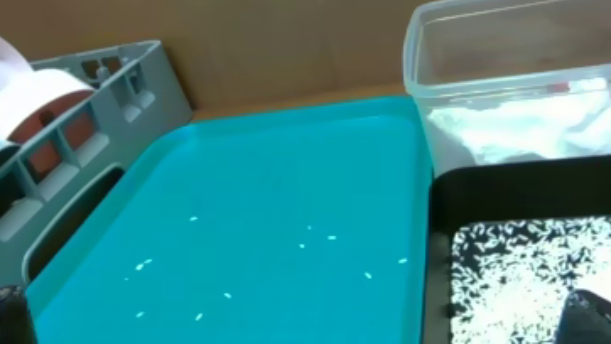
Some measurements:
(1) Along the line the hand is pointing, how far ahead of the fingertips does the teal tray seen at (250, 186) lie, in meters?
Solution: That'd be 0.350 m.
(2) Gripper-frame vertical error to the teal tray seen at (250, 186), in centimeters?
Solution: It's 18.9 cm down.
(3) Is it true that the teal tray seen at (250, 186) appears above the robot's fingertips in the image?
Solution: Yes.
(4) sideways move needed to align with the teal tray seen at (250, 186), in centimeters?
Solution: About 4.0 cm left, I think.
